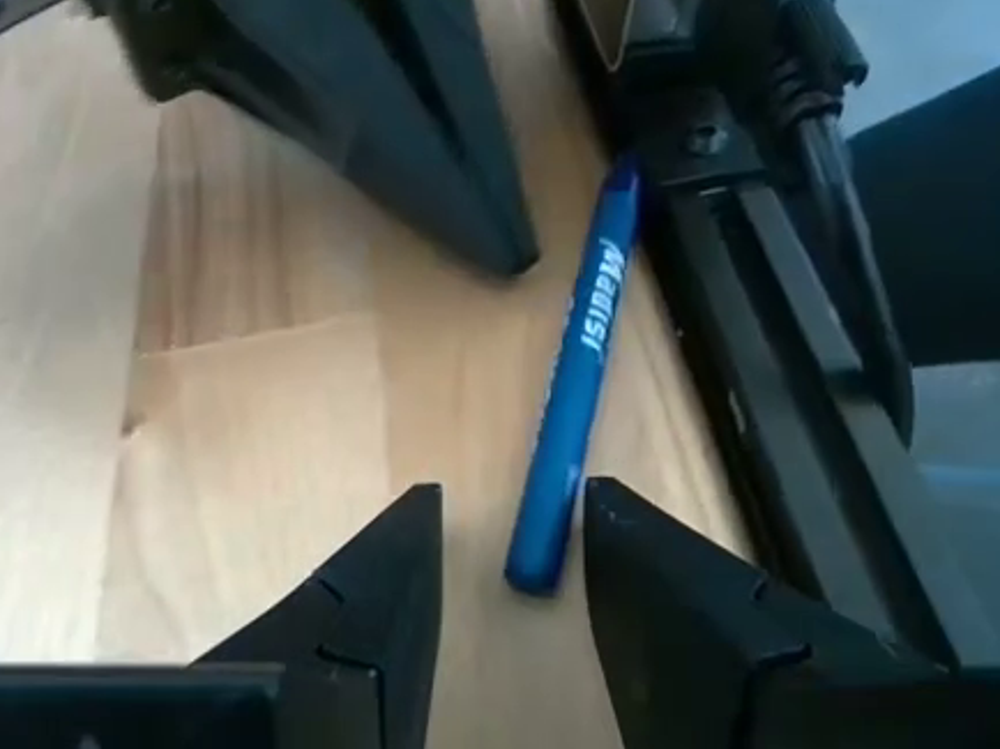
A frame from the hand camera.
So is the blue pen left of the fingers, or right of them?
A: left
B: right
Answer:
B
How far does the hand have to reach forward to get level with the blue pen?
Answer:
1.4 cm
